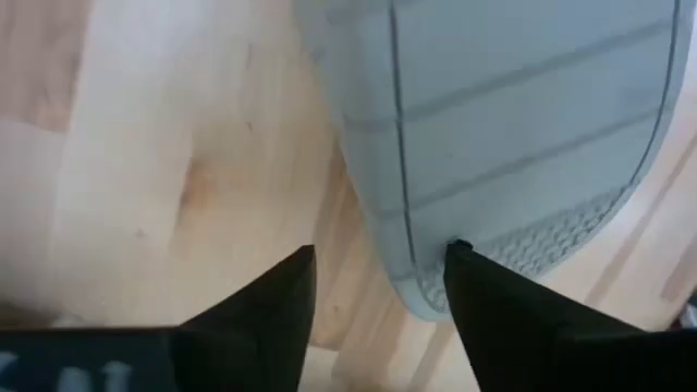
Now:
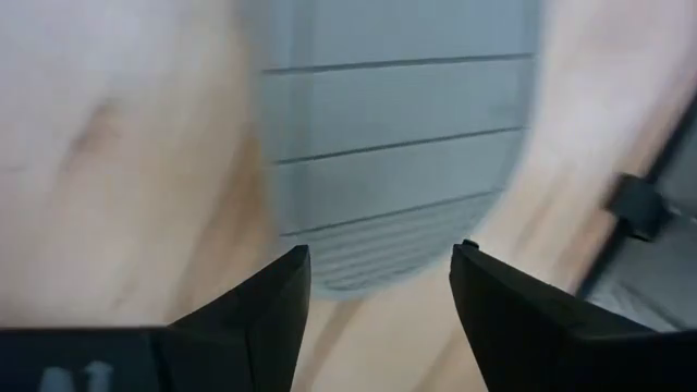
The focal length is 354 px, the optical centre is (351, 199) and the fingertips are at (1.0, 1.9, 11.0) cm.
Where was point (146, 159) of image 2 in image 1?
[245, 207]
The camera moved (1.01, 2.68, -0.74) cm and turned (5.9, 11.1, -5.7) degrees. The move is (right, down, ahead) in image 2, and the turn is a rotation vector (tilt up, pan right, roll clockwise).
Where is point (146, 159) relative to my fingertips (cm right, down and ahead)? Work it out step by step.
Same point in image 1: (245, 207)
Lens distortion: small
Without the rotation = (245, 207) rotated by (-5.9, -11.1, 5.7) degrees = (161, 231)
Shift in y = 231 - 159 = 72 px
Pixels from centre = 231 - 199 = 32 px
Depth = (focal length * move down - pixels from centre * move ahead) / shift = (354 * 2.68 - 32 * (-0.74)) / 72 = (948.72 - (-23.68)) / 72 = 972.4 / 72 = 13.5 cm
Right of the camera = (x - centre x) * depth / focal length = (146 - 351) * 13.5 / 354 = -7.8 cm
Down from the camera = (y - centre y) * depth / focal length = (159 - 199) * 13.5 / 354 = -1.5 cm
Offset = (right, down, depth) - fingertips = (-7.8, -1.5, 13.5) - (1.0, 1.9, 11.0) = (-8.8, -3.4, 2.5) cm
Between the fingers? no
